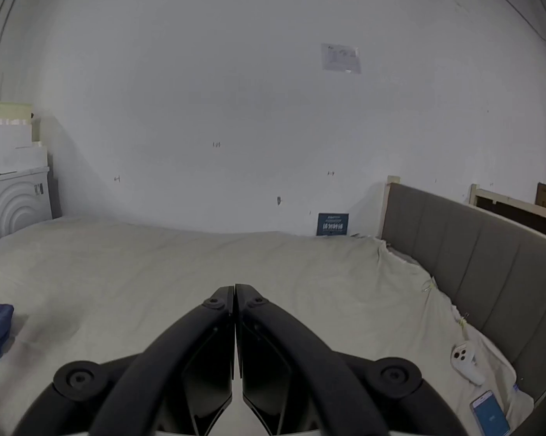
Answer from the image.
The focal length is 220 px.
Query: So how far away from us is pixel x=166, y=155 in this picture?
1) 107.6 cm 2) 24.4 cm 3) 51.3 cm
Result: 1
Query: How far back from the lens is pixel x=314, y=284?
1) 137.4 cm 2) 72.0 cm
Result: 2
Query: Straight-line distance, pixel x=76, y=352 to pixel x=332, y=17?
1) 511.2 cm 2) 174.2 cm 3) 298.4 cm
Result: 2
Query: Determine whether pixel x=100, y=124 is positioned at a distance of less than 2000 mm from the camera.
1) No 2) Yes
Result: 2
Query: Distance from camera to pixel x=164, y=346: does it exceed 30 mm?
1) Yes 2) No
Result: 1
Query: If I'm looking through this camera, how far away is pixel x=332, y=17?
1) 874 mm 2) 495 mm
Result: 1
